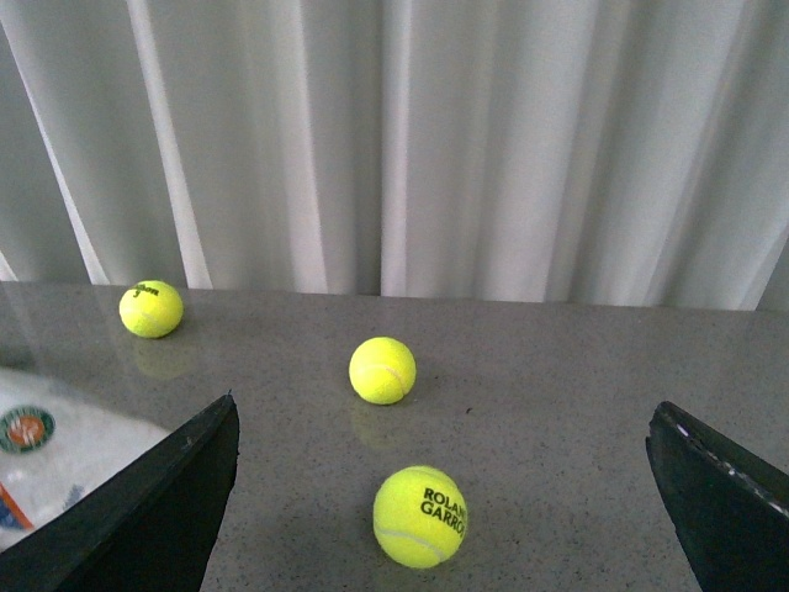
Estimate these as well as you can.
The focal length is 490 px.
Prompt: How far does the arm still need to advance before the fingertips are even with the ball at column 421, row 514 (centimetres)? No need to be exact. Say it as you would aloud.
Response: Fourteen centimetres.

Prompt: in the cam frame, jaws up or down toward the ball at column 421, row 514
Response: Down.

